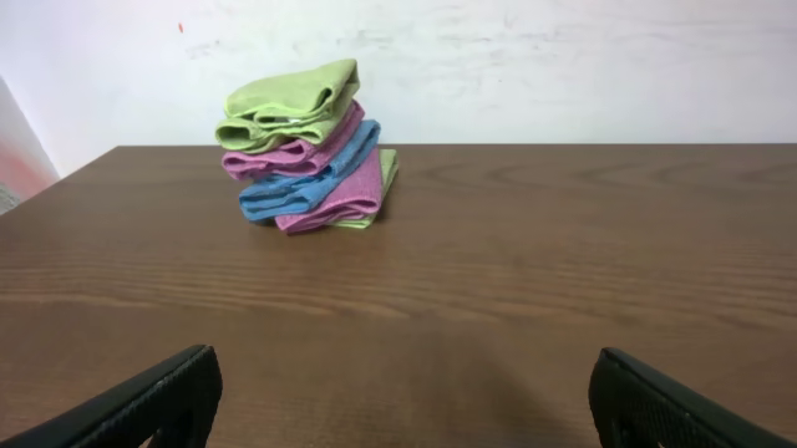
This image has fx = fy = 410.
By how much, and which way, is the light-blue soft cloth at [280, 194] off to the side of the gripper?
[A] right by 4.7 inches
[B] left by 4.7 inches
B
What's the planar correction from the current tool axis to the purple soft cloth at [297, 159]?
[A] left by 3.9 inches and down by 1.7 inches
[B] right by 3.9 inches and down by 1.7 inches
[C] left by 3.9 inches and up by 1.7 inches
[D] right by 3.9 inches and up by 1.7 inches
A
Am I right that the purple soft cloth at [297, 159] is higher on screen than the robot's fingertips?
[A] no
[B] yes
B
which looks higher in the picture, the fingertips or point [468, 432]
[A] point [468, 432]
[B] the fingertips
B
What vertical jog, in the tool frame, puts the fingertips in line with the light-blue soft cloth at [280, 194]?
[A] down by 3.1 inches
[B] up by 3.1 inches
A
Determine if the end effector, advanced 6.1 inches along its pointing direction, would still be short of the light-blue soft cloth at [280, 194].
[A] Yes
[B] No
A
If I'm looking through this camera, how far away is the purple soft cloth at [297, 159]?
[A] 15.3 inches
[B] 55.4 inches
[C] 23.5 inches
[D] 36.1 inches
A
